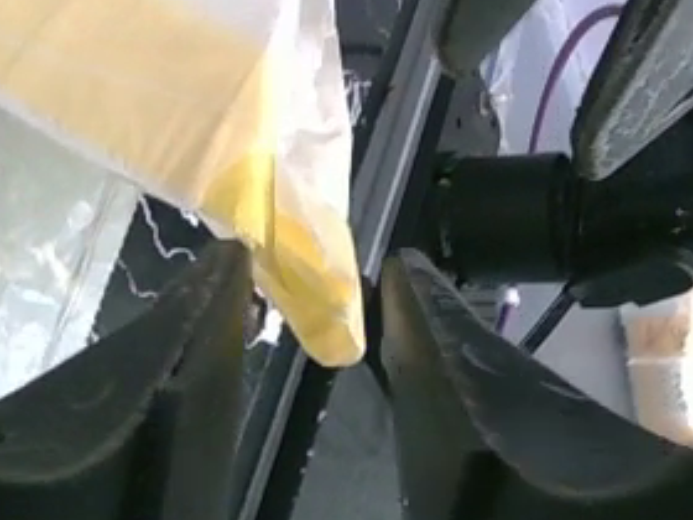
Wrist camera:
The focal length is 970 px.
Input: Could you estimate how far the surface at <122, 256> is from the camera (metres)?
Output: Approx. 0.282 metres.
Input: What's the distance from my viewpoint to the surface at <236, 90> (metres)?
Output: Approx. 0.140 metres.
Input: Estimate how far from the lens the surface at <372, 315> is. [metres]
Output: Approx. 0.421 metres.
